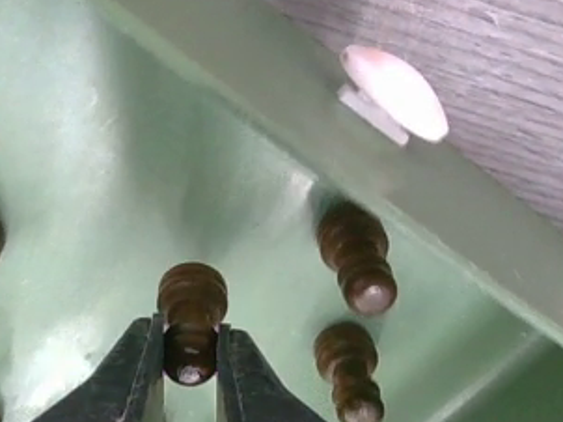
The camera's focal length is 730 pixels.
The distance from the camera to the tray wall at 164,15 is 3.6 in.
Relative to the camera, the point at 524,2 sits at a depth of 6.1 in.
The depth at the point at 334,333 is 7.2 in.
The estimated depth of the point at 429,236 from the camera is 4.0 in.
With the point at 554,310 set to zero depth, the point at 230,284 sits at 2.5 in.
The depth at the point at 446,211 is 4.5 in.
